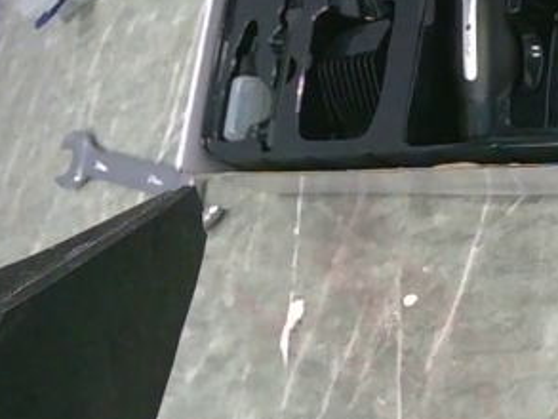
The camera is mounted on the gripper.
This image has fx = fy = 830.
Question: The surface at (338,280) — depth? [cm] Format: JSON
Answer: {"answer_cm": 41.6}

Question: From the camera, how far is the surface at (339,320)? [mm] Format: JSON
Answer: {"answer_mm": 410}

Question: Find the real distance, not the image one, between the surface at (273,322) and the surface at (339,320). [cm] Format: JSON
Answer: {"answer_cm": 5.1}

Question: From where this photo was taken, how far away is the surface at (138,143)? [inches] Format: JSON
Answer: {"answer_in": 23.8}

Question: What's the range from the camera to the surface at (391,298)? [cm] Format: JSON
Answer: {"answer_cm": 38.5}

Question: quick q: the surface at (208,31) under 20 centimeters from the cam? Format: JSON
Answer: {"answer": false}

